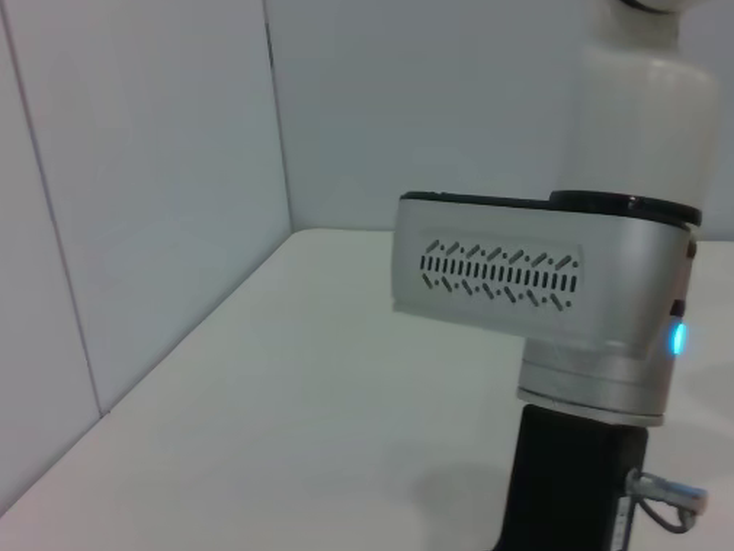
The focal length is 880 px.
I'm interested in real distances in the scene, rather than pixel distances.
Please give distance of pixel (669, 242) from pixel (180, 442). Tell me briefly.
I'd say 41.8 centimeters.
Which is closest to the camera between pixel (667, 194) and pixel (733, 467)? Tell me briefly.
The closer one is pixel (667, 194).
quick check: pixel (143, 486) or pixel (669, 242) closer to cam? Tell me briefly.
Pixel (669, 242) is the nearer one.
please estimate depth for pixel (180, 442)
Tell me briefly.
Depth: 63.4 centimeters.
Tell me which of pixel (521, 54) and pixel (141, 335) sits nearer to the lens. Tell me briefly.
Pixel (141, 335), by the look of it.
